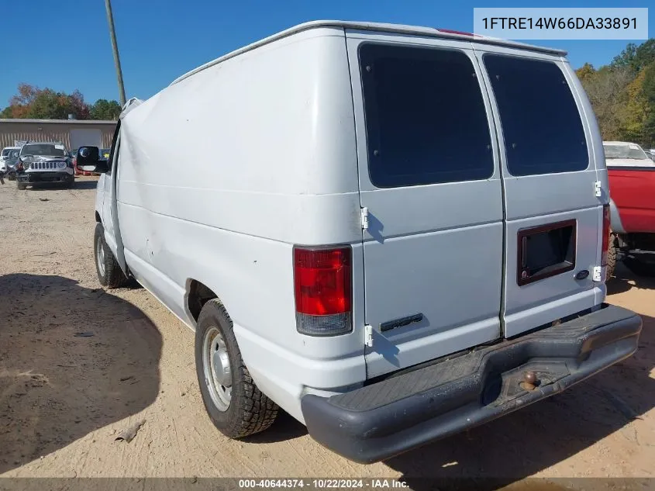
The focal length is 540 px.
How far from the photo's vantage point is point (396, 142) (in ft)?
8.38

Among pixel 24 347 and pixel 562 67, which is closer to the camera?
pixel 562 67

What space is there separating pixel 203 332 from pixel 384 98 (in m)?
1.89

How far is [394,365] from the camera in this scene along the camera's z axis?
258 centimetres

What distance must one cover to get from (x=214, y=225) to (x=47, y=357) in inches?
101

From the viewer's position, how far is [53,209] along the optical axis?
15109mm

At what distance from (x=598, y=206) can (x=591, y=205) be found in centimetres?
8

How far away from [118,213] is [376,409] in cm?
392

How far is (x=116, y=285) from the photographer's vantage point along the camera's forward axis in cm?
658

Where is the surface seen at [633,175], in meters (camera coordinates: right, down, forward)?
(3.35, -0.76, 5.88)

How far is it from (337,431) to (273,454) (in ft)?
3.57

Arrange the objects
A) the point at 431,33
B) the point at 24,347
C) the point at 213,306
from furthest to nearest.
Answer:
the point at 24,347 > the point at 213,306 > the point at 431,33

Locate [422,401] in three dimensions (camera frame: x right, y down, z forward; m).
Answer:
(0.42, 0.69, 2.38)

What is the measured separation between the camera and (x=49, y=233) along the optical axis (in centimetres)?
1095

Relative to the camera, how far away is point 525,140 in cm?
305

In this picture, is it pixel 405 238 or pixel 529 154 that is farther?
pixel 529 154

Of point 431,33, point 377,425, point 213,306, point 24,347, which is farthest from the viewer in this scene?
point 24,347

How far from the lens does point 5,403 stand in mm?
3809

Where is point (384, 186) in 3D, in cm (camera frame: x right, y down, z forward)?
(26, -27, 247)

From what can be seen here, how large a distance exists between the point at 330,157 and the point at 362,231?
0.36m

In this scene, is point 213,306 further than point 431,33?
Yes

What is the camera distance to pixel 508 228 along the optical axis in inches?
114

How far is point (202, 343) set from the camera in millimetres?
3516
